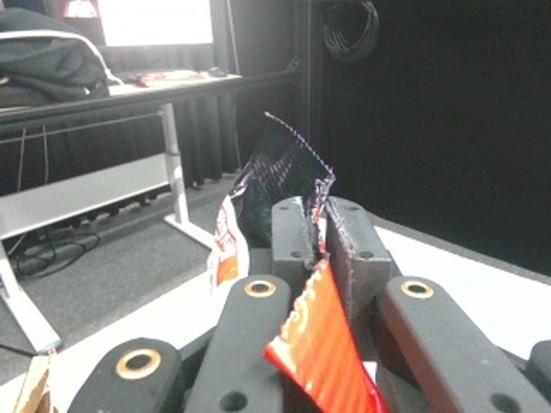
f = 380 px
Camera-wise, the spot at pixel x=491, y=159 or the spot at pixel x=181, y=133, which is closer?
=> The spot at pixel x=491, y=159
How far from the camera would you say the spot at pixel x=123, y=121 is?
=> Roughly 1.73 m
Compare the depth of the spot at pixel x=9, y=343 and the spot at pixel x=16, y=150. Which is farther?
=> The spot at pixel x=16, y=150
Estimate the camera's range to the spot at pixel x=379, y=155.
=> Roughly 1.40 m
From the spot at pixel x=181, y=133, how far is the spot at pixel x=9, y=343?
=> Roughly 1.27 m
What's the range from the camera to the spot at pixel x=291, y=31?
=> Roughly 1.35 m
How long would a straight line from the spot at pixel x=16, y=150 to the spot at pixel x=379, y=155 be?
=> Roughly 1.42 m
